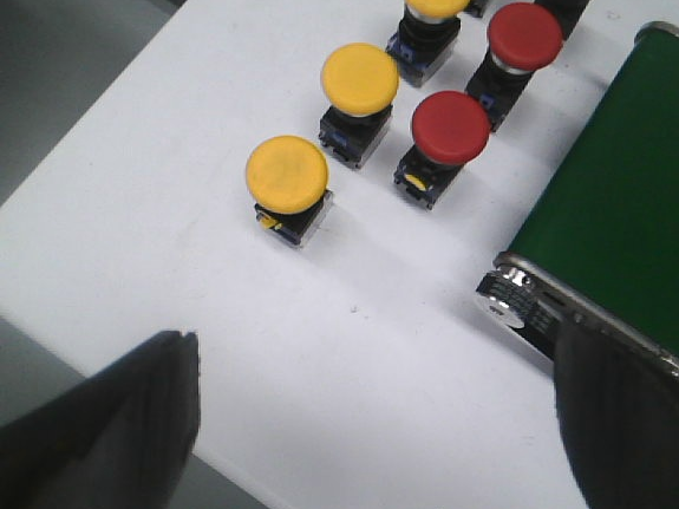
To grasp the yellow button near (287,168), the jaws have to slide left.
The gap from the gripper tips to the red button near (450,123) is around 8in.
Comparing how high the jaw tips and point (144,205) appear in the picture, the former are lower.
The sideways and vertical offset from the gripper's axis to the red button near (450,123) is 1in to the right and 1in up.
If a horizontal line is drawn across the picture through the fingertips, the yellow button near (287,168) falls above it.
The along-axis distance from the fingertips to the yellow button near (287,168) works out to 7in.
